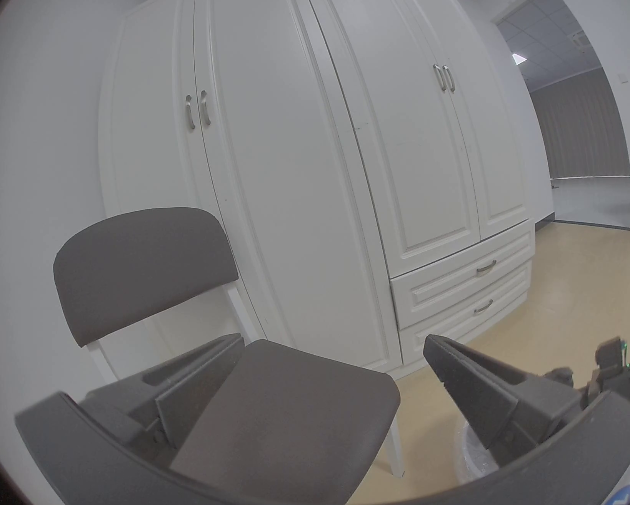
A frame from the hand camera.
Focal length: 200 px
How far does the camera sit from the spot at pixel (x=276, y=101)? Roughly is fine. I'd estimate 44cm.
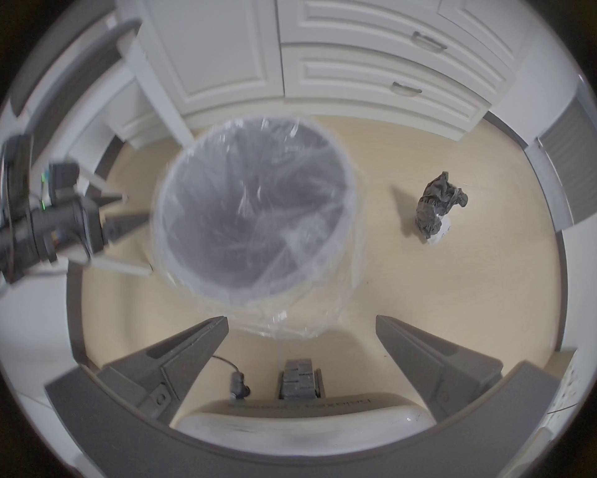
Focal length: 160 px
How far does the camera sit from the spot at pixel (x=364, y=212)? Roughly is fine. I'd estimate 40cm.
